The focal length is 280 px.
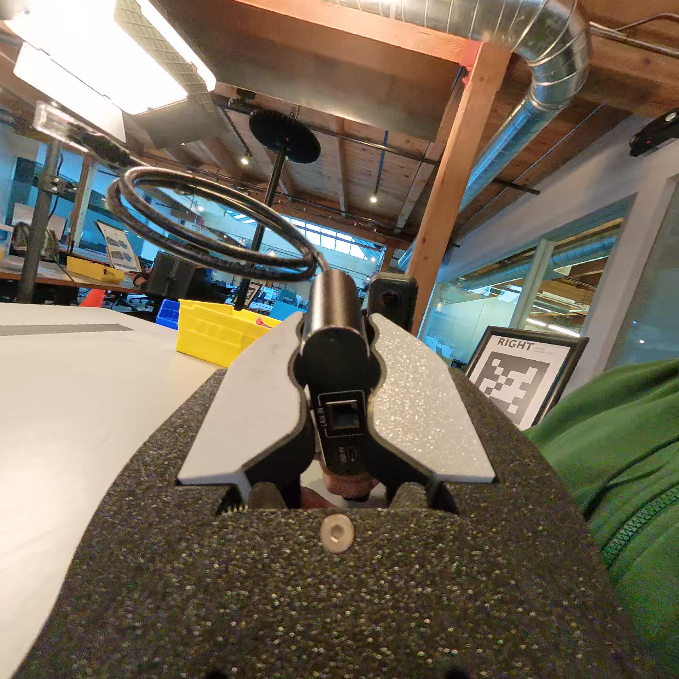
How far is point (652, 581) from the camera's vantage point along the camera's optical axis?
0.149 m

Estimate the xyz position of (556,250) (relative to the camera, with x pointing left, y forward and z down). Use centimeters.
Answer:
(-272.4, 358.3, -111.4)

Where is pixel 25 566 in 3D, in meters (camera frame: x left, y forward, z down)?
(0.156, 0.142, 0.113)

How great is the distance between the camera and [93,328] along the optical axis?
553 millimetres

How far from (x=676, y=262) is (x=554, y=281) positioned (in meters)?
2.607

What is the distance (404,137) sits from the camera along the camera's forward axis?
3.622 meters

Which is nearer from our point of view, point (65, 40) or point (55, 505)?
point (55, 505)

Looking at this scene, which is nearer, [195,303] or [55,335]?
[55,335]

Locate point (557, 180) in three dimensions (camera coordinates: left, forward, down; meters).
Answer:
(-2.232, 2.911, -1.628)

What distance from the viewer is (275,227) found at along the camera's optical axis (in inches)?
5.60

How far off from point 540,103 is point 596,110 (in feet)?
4.458

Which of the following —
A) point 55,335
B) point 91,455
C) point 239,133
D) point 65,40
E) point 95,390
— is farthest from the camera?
point 239,133

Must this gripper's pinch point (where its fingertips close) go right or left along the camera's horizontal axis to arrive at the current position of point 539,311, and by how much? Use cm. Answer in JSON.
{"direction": "right", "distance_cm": 257.4}

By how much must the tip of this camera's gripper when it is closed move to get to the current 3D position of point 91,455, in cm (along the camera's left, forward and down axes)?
(19.8, 8.4, 10.3)

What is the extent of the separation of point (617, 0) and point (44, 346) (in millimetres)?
3098

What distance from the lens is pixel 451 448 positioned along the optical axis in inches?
2.69

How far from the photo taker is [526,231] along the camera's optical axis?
10.578ft

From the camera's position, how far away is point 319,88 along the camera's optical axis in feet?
6.629

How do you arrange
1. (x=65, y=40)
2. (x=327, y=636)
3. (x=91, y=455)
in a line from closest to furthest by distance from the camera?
(x=327, y=636) < (x=91, y=455) < (x=65, y=40)

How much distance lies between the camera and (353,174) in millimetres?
4869

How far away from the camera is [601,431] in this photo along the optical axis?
0.833 feet

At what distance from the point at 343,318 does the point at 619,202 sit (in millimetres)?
2979

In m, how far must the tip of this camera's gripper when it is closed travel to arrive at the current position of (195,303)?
0.551

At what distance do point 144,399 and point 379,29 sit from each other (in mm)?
2605

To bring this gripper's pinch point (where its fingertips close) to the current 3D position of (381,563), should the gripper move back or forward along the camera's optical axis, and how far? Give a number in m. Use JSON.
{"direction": "back", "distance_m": 0.098}

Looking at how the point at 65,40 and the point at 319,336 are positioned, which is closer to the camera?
the point at 319,336

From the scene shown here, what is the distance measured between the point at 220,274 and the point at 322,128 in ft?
7.178
